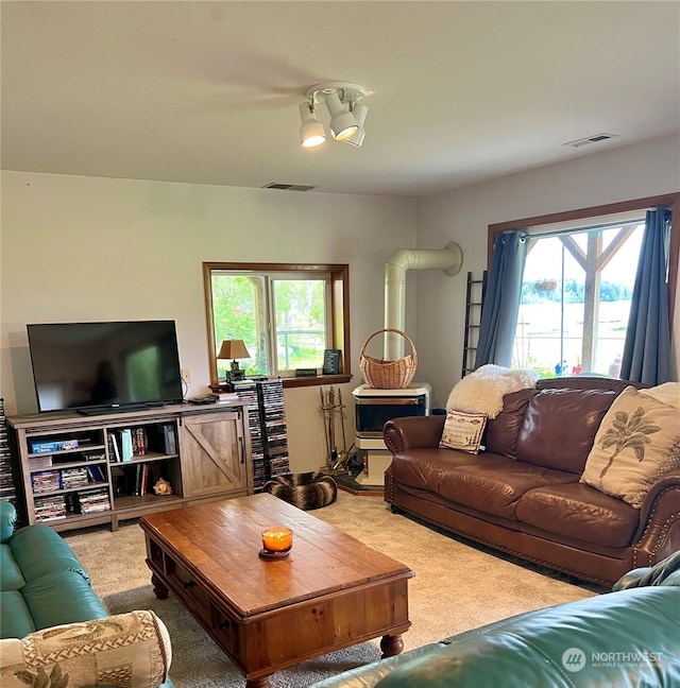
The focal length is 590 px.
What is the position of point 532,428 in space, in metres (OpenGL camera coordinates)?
(1.25, -0.55, -3.84)

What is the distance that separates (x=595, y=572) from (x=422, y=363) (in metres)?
3.12

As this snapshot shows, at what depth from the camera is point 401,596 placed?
236cm

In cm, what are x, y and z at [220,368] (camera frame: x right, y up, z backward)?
(-103, -22, -512)

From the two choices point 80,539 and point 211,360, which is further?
point 211,360

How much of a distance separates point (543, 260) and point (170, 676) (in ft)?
12.6

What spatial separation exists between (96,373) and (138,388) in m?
0.31

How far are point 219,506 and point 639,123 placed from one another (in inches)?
127

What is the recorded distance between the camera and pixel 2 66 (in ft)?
7.66

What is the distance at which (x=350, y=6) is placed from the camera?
1.94 m

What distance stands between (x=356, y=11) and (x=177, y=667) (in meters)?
2.59

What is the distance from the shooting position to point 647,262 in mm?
3809

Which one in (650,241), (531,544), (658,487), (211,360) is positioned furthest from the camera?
(211,360)

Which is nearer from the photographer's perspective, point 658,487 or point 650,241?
point 658,487

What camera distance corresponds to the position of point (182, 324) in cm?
477

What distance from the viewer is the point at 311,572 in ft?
7.63

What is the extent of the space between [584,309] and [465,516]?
1.85 m

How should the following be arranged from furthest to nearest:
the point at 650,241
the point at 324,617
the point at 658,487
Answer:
1. the point at 650,241
2. the point at 658,487
3. the point at 324,617

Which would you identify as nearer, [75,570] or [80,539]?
[75,570]

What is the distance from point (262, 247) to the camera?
5.09 meters

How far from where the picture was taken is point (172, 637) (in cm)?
268

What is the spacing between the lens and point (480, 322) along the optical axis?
501 cm

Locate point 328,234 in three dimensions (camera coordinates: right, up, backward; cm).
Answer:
(-10, 100, -540)
